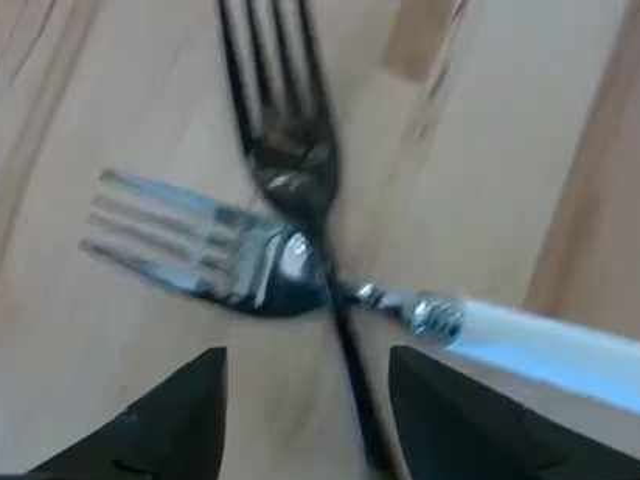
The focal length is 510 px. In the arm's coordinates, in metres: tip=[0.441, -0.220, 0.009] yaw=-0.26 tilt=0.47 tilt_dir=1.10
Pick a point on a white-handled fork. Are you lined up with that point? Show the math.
White-handled fork: pixel (389, 303)
Spot straight below the gripper: (301, 368)
Gap right in the image: about 0.022 m
Gap up in the image: about 0.016 m
Image right, in the arm's axes = (cos(yaw), sin(yaw)) = (cos(-0.26), sin(-0.26)) = (0.966, -0.257)
Image up, in the arm's axes = (-sin(yaw), cos(yaw)) = (0.257, 0.966)
Move = gap right * image right + gap up * image up = 0.022 * (0.966, -0.257) + 0.016 * (0.257, 0.966) = (0.025, 0.010) m
New position = tip + move = (0.441, -0.220) + (0.025, 0.010) = (0.466, -0.210) m
Distance to move = sqrt(0.025^2 + 0.010^2) = 0.027 m
Lined up (within 0.02 m)? 0.027 >= 0.02, so no
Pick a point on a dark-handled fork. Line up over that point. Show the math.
Dark-handled fork: pixel (288, 125)
Spot straight below the gripper: (301, 368)
Gap right in the image: about -0.004 m
Gap up in the image: about 0.061 m
Image right, in the arm's axes = (cos(yaw), sin(yaw)) = (cos(-0.26), sin(-0.26)) = (0.966, -0.257)
Image up, in the arm's axes = (-sin(yaw), cos(yaw)) = (0.257, 0.966)
Move = gap right * image right + gap up * image up = -0.004 * (0.966, -0.257) + 0.061 * (0.257, 0.966) = (0.012, 0.060) m
New position = tip + move = (0.441, -0.220) + (0.012, 0.060) = (0.453, -0.160) m
Distance to move = sqrt(0.012^2 + 0.060^2) = 0.061 m
Lined up before moving (within 0.02 m)? 0.061 >= 0.02, so no
